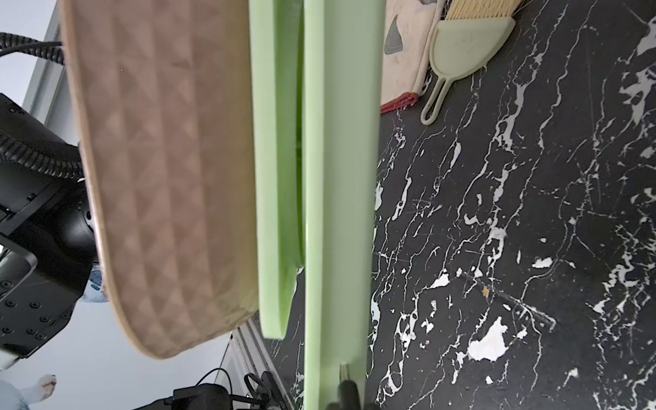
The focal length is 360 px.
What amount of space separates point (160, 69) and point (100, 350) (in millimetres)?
739

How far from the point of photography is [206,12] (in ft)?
0.342

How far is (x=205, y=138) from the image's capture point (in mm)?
110

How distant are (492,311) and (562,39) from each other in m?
0.232

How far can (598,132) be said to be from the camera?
25.1cm

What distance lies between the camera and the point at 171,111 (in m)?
0.106

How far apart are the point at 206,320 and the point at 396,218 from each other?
32.3cm

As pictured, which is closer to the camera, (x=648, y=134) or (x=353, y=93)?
(x=353, y=93)

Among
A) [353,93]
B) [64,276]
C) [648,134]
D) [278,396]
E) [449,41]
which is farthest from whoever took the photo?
[278,396]

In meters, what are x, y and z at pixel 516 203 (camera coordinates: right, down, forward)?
(0.163, -0.001, 0.292)

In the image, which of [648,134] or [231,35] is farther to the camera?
[648,134]

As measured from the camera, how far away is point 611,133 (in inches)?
9.60

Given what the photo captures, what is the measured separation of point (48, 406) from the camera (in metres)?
0.666

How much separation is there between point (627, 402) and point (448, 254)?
0.565 feet

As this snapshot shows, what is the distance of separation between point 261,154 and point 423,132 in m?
0.362

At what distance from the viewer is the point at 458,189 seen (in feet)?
1.163

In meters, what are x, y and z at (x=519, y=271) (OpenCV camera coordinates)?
(0.155, 0.050, 0.272)

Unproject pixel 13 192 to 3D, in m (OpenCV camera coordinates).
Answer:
(-0.195, -0.007, 0.241)

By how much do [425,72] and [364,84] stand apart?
0.406 m

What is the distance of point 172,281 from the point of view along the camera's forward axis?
120 millimetres

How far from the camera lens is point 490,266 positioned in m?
0.295

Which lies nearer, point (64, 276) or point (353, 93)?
point (353, 93)

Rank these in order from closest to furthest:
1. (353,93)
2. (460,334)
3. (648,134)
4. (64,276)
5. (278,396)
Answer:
(353,93), (648,134), (64,276), (460,334), (278,396)
